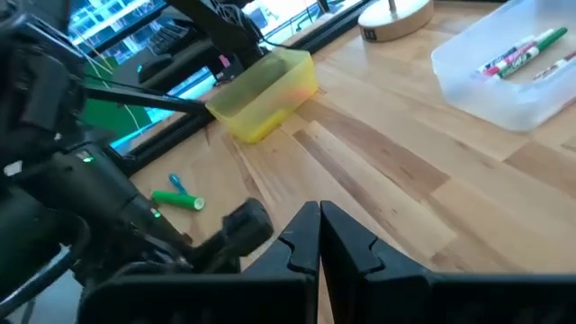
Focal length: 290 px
the yellow bin how wide
[cm]
about 18.4 cm
What's the distance from my viewpoint to the green marker at <551, 40>, in cm?
about 35.3 cm
Straight-line distance, the green marker at <551, 40> to the blue marker at <173, 176>, in cm?
about 58.5 cm
